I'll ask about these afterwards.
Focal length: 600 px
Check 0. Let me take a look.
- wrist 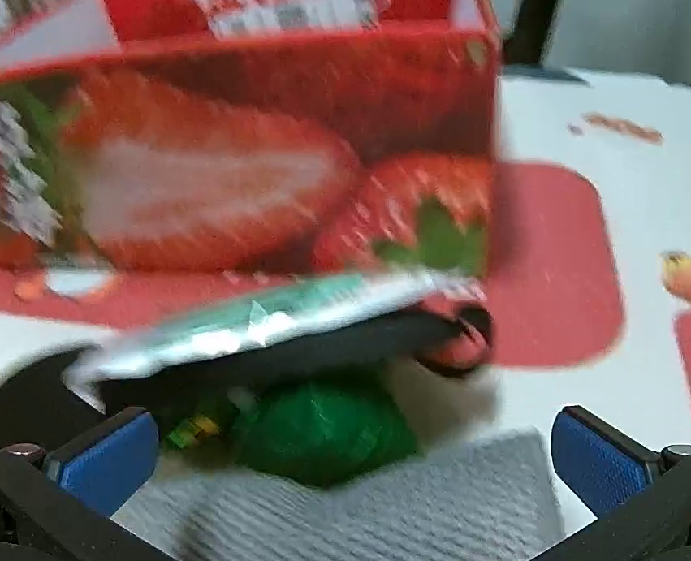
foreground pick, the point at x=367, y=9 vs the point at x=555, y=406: The point at x=555, y=406.
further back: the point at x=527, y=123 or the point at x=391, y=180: The point at x=527, y=123.
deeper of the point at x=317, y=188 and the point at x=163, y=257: The point at x=163, y=257.
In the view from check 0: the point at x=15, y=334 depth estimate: 0.30m.
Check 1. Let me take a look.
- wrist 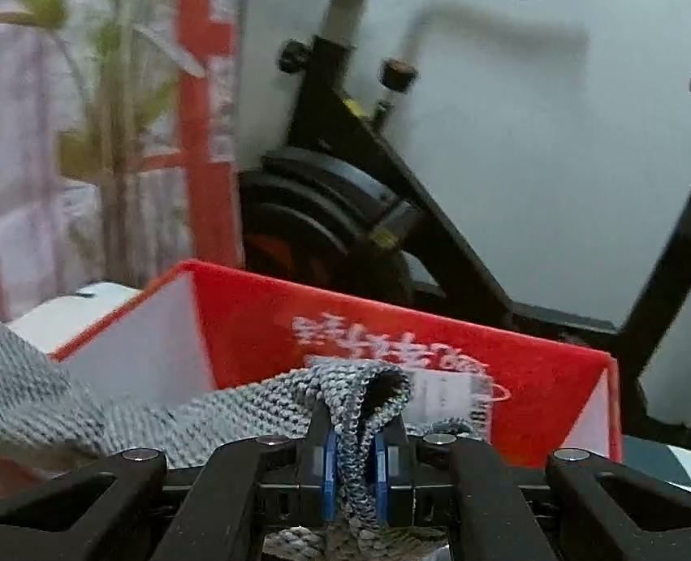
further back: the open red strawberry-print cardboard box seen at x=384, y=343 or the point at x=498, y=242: The point at x=498, y=242.
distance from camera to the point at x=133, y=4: 0.61m.
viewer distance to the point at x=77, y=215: 0.63m.
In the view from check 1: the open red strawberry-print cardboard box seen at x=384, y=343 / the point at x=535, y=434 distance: 0.12m.
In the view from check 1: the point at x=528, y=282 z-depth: 1.14m.
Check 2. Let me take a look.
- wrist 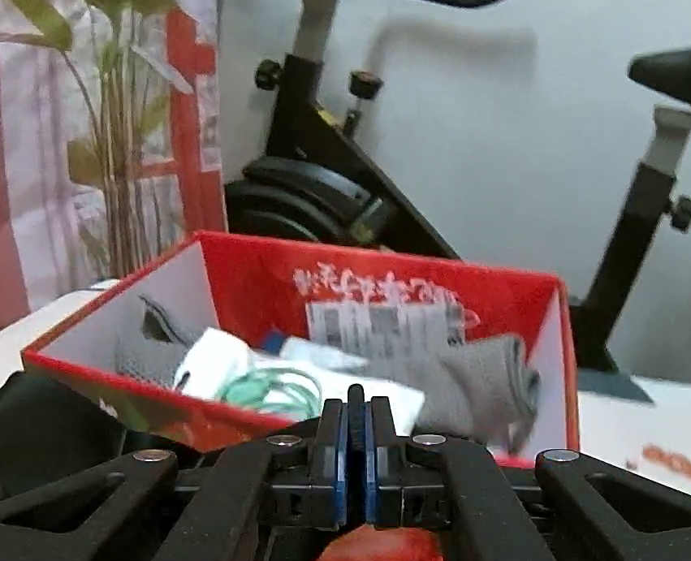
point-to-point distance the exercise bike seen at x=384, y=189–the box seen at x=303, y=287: 0.52m.
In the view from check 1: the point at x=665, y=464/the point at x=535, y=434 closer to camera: The point at x=535, y=434.
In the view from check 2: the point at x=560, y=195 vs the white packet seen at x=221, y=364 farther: The point at x=560, y=195.
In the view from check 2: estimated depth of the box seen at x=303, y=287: 0.50m.
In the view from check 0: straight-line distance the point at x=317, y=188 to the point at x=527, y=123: 0.22m.
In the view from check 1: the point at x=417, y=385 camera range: 0.40m.
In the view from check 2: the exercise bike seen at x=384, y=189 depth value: 0.98m.
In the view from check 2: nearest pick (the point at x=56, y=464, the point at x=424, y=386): The point at x=56, y=464.
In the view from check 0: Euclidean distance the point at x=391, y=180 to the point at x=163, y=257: 0.13m.
